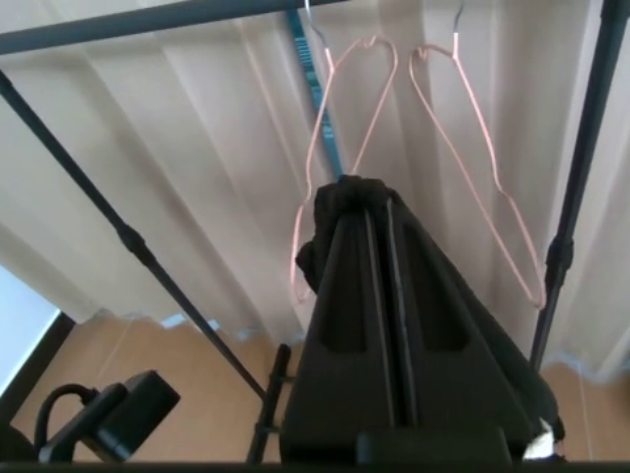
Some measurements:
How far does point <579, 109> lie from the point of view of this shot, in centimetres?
~58.2 centimetres.
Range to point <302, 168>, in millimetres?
~856 millimetres.
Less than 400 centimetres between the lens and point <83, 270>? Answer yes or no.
Yes.
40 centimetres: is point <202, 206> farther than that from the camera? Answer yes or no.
Yes.
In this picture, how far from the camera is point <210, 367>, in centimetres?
~161.4 centimetres.
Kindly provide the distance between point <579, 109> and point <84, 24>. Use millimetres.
~641 millimetres.
